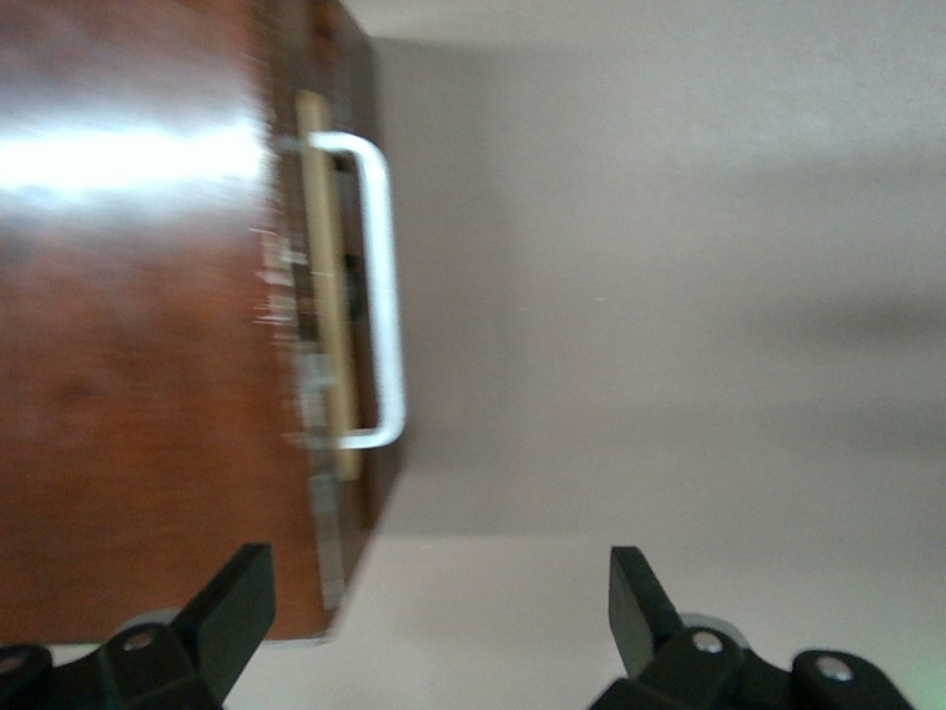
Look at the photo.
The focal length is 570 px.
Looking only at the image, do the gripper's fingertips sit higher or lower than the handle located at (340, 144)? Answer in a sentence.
In the image, the gripper's fingertips appear lower than the handle located at (340, 144).
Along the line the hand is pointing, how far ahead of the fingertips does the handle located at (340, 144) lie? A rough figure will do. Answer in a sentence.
The axial distance from the jaws to the handle located at (340, 144) is 13 cm.
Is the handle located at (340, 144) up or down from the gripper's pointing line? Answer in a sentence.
In the end effector's frame, the vertical direction toward the handle located at (340, 144) is up.
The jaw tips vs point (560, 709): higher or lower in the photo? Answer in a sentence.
The jaw tips are higher in the photo.
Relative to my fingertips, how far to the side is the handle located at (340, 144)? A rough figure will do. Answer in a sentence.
To be in line with the handle located at (340, 144), the fingertips should slide 6 cm left.
